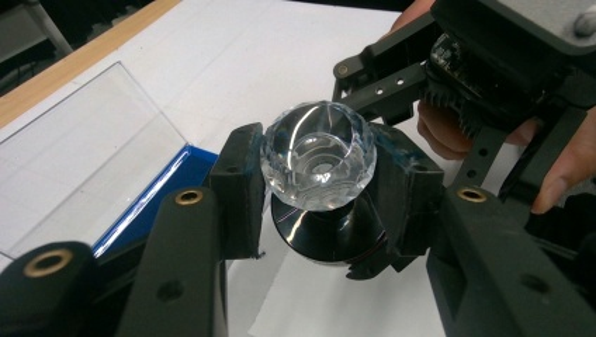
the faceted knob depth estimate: 9.4 cm
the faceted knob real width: 3.5 cm
